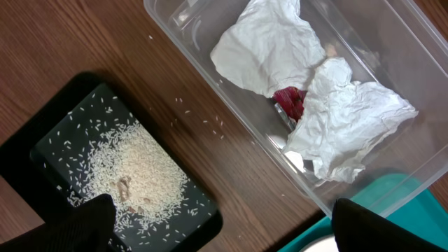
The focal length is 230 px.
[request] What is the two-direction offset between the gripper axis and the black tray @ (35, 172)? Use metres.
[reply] left by 0.28, then down by 0.13
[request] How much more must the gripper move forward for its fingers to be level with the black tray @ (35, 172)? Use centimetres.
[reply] 20
